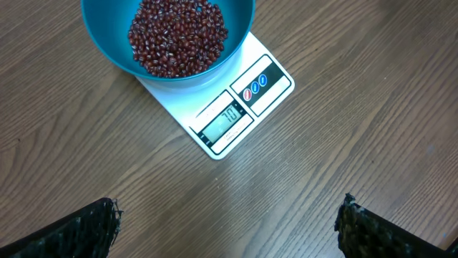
finger-to-scale located at column 236, row 100 gap ... 0.219 metres
claw alignment to the blue bowl located at column 104, row 29 ... 0.130 metres to the left and 0.061 metres up
the blue bowl located at column 104, row 29 approach depth from fingertips ... 0.188 metres
